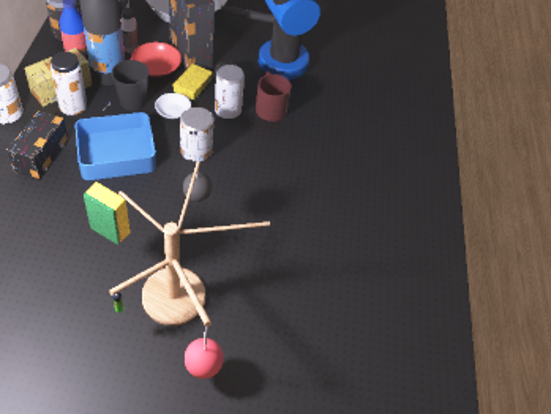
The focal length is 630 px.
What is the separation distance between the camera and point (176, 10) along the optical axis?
154.7 centimetres

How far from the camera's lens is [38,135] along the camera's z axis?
4.362ft

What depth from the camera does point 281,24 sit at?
4.855 ft

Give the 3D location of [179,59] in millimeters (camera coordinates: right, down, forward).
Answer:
(-249, -380, 1595)

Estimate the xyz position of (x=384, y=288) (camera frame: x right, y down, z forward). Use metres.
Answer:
(0.218, 0.163, 1.287)

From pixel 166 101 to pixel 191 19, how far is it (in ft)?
0.678

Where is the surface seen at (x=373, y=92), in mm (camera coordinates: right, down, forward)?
(253, -297, 1634)

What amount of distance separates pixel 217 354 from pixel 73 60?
0.743 meters

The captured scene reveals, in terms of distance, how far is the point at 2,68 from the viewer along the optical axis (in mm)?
1364

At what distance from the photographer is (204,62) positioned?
1.601 metres

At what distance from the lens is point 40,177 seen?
1346mm

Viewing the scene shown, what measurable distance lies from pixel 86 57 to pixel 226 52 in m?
0.368

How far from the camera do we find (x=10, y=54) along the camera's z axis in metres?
1.931

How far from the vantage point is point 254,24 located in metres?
1.753

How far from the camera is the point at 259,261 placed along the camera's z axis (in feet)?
4.237
